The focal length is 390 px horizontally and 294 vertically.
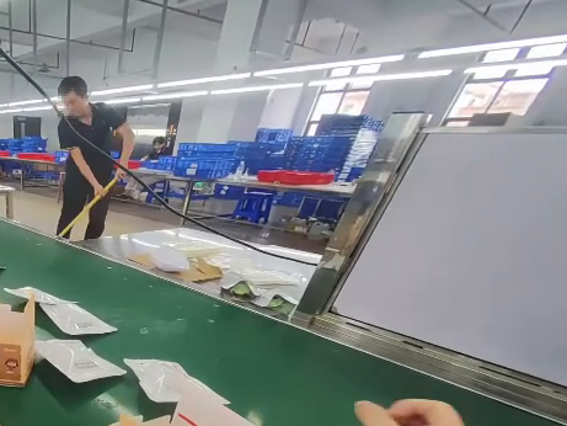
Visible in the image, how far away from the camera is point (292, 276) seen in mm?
1243

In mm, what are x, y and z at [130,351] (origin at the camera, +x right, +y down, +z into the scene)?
(-206, 283, 582)

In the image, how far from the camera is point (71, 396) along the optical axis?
1.460ft

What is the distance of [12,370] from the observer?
389 millimetres

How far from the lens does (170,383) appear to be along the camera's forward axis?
0.473m

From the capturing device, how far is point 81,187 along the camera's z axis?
8.824 ft

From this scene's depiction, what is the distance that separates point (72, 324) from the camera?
1.932 ft

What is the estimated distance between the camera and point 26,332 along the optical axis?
413 mm

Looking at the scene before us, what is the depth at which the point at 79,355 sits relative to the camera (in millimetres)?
502

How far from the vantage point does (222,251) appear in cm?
136.0
